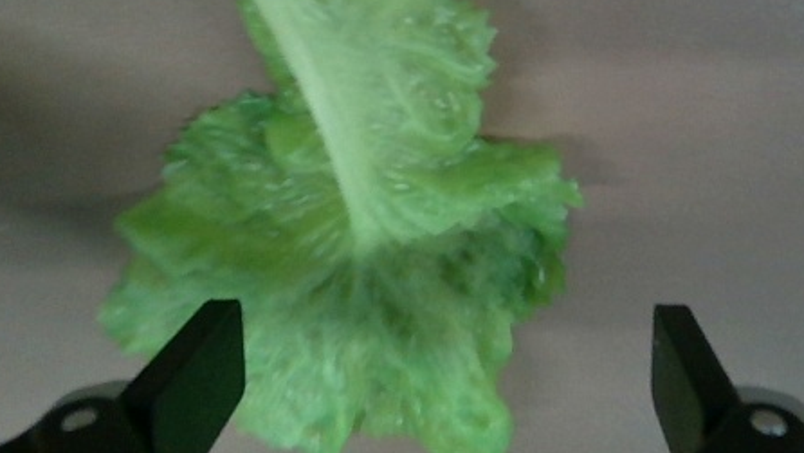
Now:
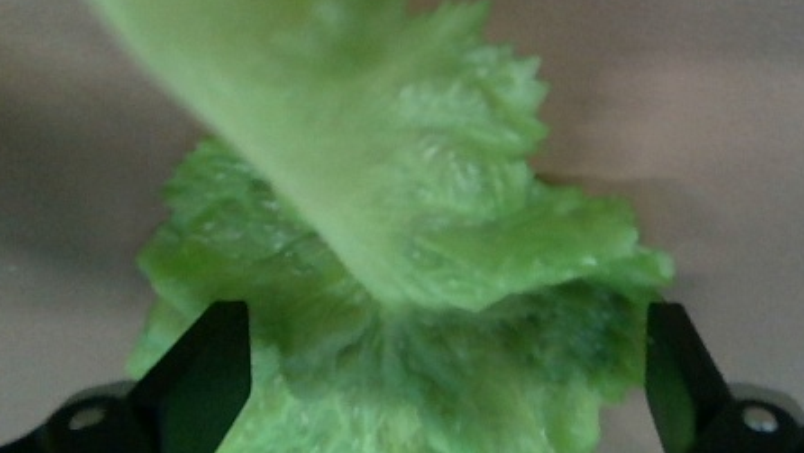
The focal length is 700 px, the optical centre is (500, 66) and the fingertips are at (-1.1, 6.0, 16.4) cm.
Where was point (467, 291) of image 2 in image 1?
[432, 211]
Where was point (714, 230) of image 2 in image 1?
[610, 177]
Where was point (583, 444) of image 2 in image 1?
[501, 355]
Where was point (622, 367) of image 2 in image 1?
[532, 290]
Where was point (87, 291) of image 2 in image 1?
[72, 248]
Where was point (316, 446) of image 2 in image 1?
[277, 371]
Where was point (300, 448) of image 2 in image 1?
[261, 373]
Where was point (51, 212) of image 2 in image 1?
[44, 175]
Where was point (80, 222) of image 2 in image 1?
[72, 185]
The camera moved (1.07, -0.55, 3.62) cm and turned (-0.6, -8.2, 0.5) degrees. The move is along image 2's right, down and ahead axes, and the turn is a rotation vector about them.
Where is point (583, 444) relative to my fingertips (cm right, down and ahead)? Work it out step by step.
Match in image 1: (501, 355)
Lens distortion: small
Without the rotation = (501, 355) rotated by (0.6, 8.2, -0.5) degrees = (604, 349)
Parallax in y = 349 − 444 = -95 px
Pixels from centre = 349 − 66 = 283 px
Depth = (focal length × move down − pixels from centre × move ahead) ÷ parallax = (700 × (-0.55) − 283 × 3.62) ÷ (-95) = (-385 − 1024.46) ÷ (-95) = -1409.46 ÷ (-95) = 14.8 cm
Right of the camera = (x − centre x) × depth ÷ focal length = (583 − 500) × 14.8 ÷ 700 = 1.8 cm
Down from the camera = (y − centre y) × depth ÷ focal length = (444 − 66) × 14.8 ÷ 700 = 8.0 cm
Offset = (right, down, depth) − fingertips = (1.8, 8.0, 14.8) − (-1.1, 6.0, 16.4) = (2.9, 2.0, -1.6) cm
Would the fingertips close on that exact spot? no
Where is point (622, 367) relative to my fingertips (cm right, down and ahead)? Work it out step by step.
Match in image 1: (532, 290)
Lens distortion: small
Without the rotation = (532, 290) rotated by (0.6, 8.2, -0.5) degrees = (635, 285)
Parallax in y = 285 − 367 = -82 px
Pixels from centre = 285 − 66 = 219 px
Depth = (focal length × move down − pixels from centre × move ahead) ÷ parallax = (700 × (-0.55) − 219 × 3.62) ÷ (-82) = (-385 − 792.78) ÷ (-82) = -1177.78 ÷ (-82) = 14.4 cm
Right of the camera = (x − centre x) × depth ÷ focal length = (622 − 500) × 14.4 ÷ 700 = 2.5 cm
Down from the camera = (y − centre y) × depth ÷ focal length = (367 − 66) × 14.4 ÷ 700 = 6.2 cm
Offset = (right, down, depth) − fingertips = (2.5, 6.2, 14.4) − (-1.1, 6.0, 16.4) = (3.6, 0.2, -2.0) cm
Would the fingertips close on that exact spot? maybe
